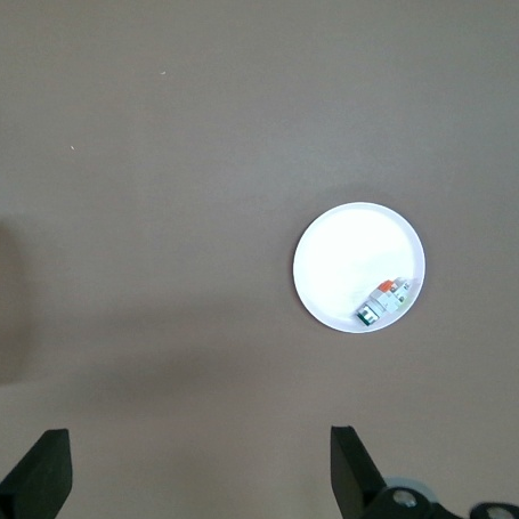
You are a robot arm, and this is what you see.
### Before I do anything, I need to know how wide the white plate is. Measure in meters.
0.182

